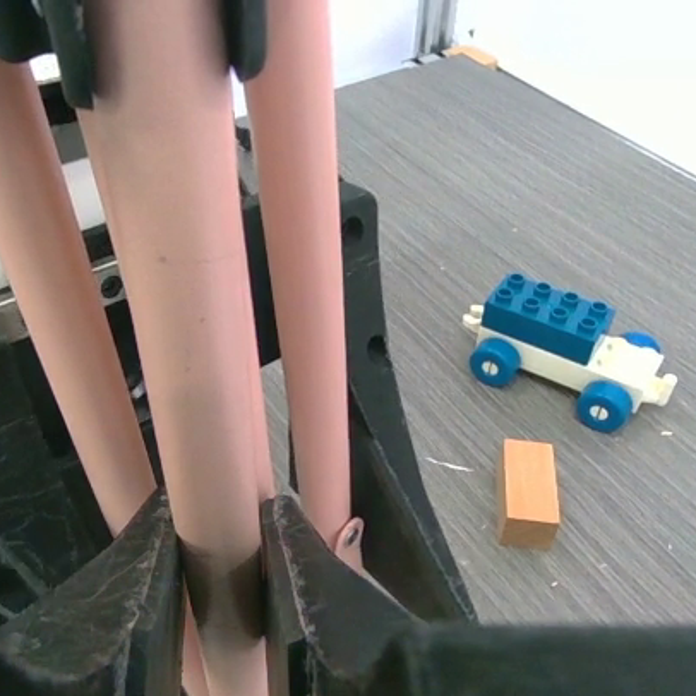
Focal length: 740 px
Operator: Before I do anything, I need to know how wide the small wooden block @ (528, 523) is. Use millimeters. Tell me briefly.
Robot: The small wooden block @ (528, 523) has a width of 27 mm.
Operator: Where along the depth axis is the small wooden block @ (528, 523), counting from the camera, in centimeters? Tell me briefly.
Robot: Seen from the camera, the small wooden block @ (528, 523) lies at a depth of 35.3 cm.
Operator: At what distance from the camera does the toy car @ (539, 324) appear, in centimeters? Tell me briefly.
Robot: The range from the camera to the toy car @ (539, 324) is 41.0 cm.
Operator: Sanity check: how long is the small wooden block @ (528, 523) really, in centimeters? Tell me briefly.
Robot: The overall length of the small wooden block @ (528, 523) works out to 5.4 cm.
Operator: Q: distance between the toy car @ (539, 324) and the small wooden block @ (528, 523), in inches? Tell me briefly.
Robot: Straight-line distance, the toy car @ (539, 324) to the small wooden block @ (528, 523): 4.7 in.
